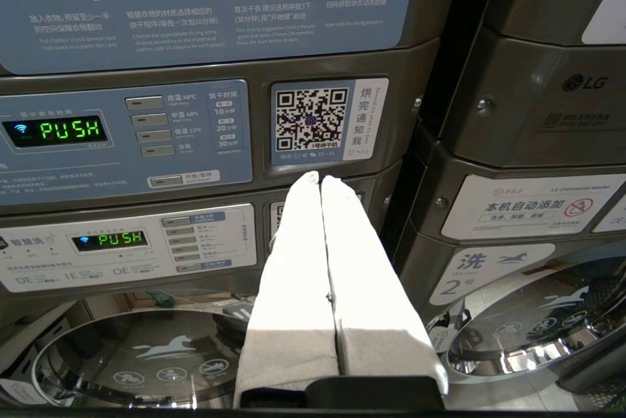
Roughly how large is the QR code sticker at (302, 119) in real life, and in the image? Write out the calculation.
Actual size ≈ 6.2 cm
Edge pixels: (276, 121), (344, 117)
Apparent size = √((344 − 276)² + (121 − 117)²) = 68 px
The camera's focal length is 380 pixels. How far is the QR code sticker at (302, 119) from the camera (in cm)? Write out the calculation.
Distance from the camera = focal length × actual size ÷ apparent size = 380 × 6.2 ÷ 68 = 34.6 cm
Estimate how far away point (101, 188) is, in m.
0.344
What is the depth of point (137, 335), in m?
0.599
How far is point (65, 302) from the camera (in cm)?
49.2
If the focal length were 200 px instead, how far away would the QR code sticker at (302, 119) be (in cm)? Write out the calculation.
Distance from the camera = focal length × actual size ÷ apparent size = 200 × 6.2 ÷ 68 = 18.2 cm
